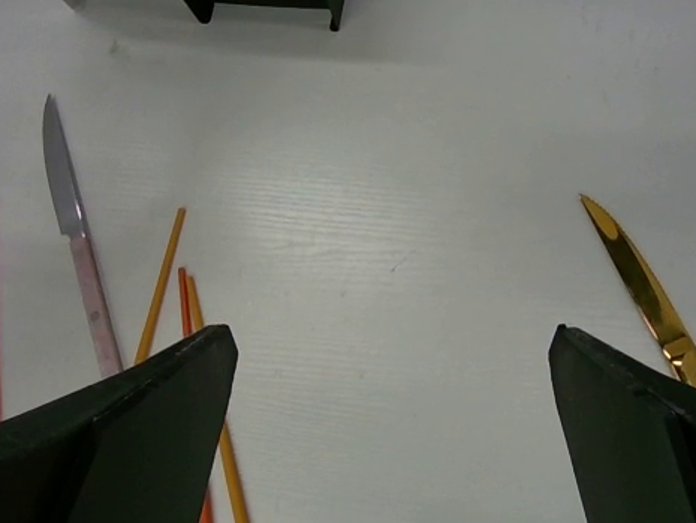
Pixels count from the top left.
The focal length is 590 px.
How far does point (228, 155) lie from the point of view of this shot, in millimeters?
417 mm.
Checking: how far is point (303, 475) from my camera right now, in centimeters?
36.0 cm.
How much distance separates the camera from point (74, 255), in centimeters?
42.1 cm.
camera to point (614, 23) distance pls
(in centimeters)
38.0 cm.
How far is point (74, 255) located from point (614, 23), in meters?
0.401 m.
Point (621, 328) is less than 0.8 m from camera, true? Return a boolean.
True
